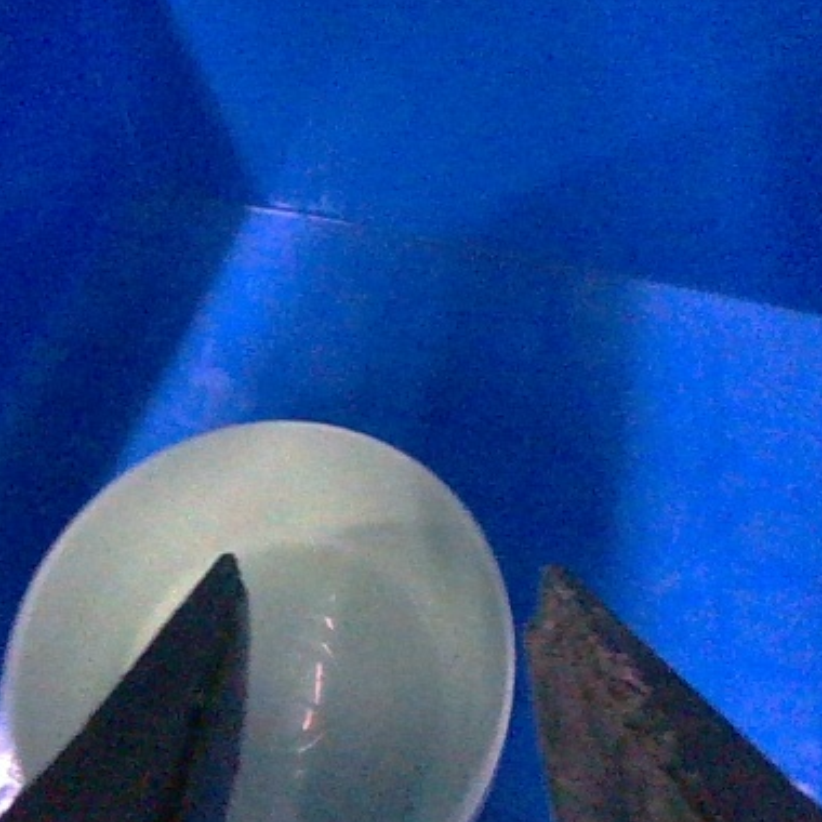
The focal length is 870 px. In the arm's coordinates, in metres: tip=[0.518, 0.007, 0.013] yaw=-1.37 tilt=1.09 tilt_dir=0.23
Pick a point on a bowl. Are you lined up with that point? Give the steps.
Bowl: at (381, 621)
Going straight down, the gripper lands at: (371, 767)
Gap right in the image ~ 0.004 m
Gap up in the image ~ 0.038 m
Image right, in the arm's axes = (cos(yaw), sin(yaw)) = (cos(-1.37), sin(-1.37)) = (0.199, -0.980)
Image up, in the arm's axes = (-sin(yaw), cos(yaw)) = (0.980, 0.199)
Move = gap right * image right + gap up * image up = 0.004 * (0.199, -0.980) + 0.038 * (0.980, 0.199) = (0.038, 0.004) m
Goal = tip + move = (0.518, 0.007) + (0.038, 0.004) = (0.556, 0.011) m
Length of the move = sqrt(0.038**2 + 0.004**2) = 0.038 m
Lined up (within 0.02 m)? 0.038 >= 0.02, so no
